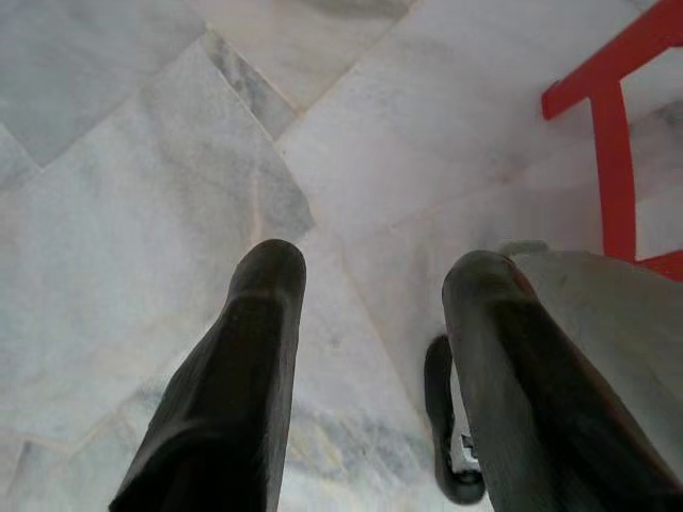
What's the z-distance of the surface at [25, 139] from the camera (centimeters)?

62.6cm.

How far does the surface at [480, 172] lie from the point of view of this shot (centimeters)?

58.1cm.

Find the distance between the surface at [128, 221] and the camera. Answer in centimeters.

60.1cm.

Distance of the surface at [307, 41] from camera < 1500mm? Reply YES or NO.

YES.

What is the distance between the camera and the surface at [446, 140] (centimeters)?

58.9cm.

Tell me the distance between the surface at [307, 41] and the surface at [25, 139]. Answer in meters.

0.435m.

